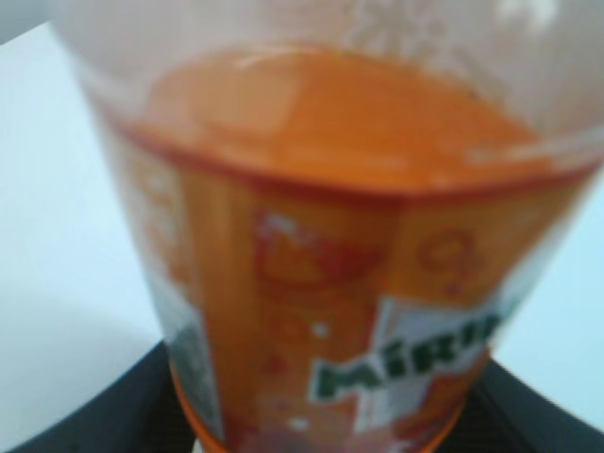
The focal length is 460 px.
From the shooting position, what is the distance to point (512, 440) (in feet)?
0.226

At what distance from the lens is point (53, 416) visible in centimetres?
16.8

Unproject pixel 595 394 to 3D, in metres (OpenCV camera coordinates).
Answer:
(0.118, 0.074, 0.187)

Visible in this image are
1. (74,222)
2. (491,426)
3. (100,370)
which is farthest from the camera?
(74,222)

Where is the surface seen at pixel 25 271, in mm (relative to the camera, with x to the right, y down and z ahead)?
(-126, 27, 212)

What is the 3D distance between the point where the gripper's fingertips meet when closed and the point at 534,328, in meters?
0.135

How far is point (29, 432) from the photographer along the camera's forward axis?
16.3 cm

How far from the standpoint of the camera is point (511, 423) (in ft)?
0.238

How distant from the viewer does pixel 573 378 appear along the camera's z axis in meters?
0.192

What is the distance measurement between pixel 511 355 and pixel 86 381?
171 mm

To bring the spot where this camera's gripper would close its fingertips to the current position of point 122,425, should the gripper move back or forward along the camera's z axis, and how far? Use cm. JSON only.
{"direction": "back", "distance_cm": 4.7}

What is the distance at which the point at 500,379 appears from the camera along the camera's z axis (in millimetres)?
87

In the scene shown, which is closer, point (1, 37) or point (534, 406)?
point (534, 406)

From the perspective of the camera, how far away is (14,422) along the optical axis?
16.6 cm

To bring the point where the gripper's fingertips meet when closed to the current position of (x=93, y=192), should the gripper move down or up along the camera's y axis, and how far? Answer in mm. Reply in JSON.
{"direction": "up", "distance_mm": 46}

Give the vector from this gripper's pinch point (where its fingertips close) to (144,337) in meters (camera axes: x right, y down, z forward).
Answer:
(-0.068, 0.017, 0.073)

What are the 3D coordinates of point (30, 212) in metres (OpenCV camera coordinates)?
(-0.138, 0.001, 0.238)

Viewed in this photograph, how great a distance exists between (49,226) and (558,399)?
24.2 centimetres

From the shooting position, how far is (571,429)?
71 mm

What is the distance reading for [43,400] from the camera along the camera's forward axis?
0.172m

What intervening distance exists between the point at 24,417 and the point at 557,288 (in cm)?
23.3

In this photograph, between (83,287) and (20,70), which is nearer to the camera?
(83,287)

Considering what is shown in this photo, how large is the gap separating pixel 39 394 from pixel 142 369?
11.3 centimetres

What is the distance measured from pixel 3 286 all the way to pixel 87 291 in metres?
0.036

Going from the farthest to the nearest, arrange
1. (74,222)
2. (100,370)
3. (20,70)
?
(20,70)
(74,222)
(100,370)

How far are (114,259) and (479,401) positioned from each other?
0.184m

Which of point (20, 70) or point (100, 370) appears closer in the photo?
point (100, 370)
